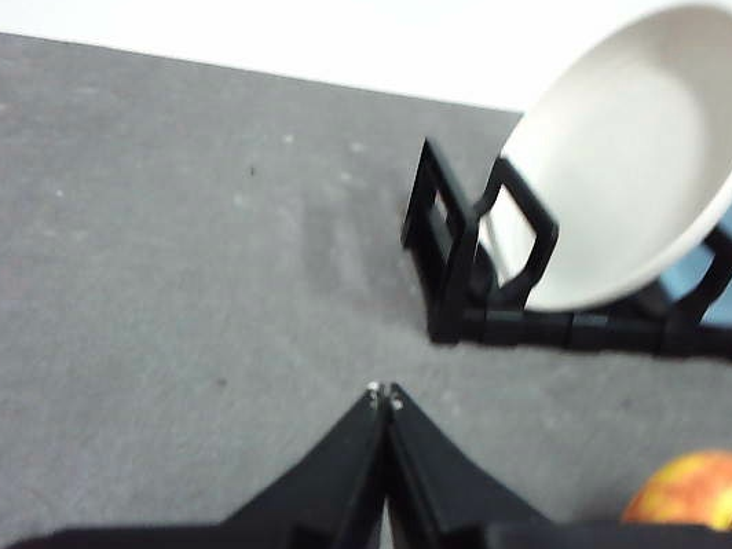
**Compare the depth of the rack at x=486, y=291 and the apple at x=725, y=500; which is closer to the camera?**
the apple

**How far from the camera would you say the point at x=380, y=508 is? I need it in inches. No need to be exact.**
about 5 inches

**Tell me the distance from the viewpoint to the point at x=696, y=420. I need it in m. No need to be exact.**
about 0.35 meters

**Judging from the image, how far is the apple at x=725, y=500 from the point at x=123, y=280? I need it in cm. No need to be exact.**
about 31 centimeters

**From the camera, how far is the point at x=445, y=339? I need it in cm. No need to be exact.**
about 36 centimeters

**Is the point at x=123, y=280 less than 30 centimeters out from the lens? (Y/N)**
N

